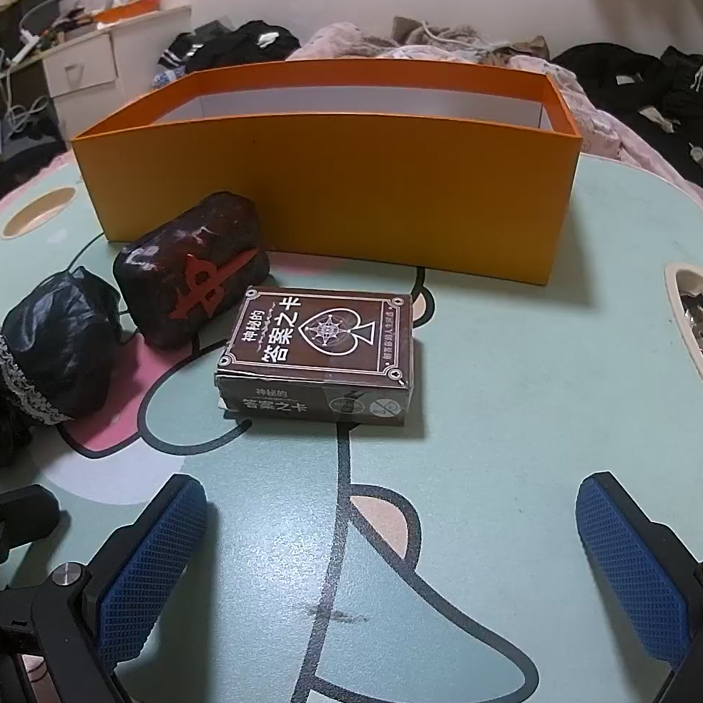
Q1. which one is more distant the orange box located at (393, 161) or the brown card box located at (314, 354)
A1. The orange box is more distant.

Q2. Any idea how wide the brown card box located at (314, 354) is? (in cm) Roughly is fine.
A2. Something like 6 centimetres.

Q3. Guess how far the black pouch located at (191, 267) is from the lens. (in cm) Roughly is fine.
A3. Around 16 centimetres.

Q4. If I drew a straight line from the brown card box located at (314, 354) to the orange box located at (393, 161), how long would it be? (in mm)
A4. Estimated: 84 millimetres.

